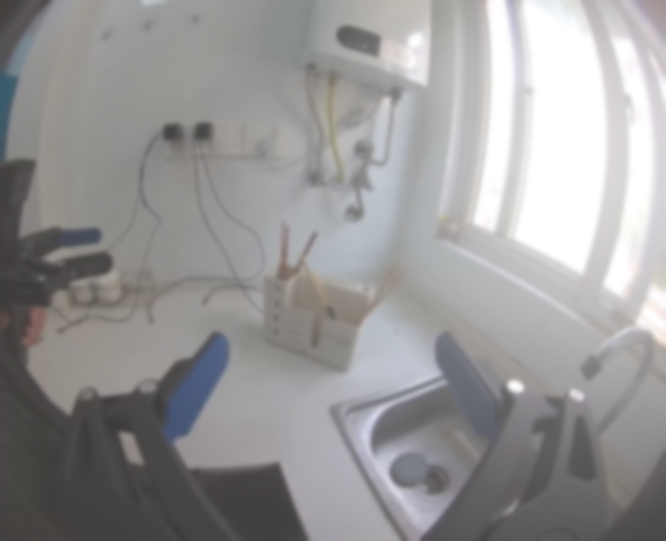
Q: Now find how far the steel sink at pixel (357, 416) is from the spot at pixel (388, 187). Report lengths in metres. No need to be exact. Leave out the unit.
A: 0.69
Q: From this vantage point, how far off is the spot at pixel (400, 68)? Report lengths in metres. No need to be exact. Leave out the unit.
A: 0.50
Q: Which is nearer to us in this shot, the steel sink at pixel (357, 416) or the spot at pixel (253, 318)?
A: steel sink at pixel (357, 416)
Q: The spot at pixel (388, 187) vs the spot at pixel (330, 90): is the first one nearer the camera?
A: no
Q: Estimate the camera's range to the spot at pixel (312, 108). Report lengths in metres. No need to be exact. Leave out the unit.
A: 0.59
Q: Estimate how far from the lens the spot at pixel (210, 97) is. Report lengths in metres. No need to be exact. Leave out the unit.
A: 0.52
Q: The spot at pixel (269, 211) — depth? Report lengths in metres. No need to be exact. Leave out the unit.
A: 0.72
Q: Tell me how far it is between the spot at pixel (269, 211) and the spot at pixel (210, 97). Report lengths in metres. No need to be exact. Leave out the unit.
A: 0.38
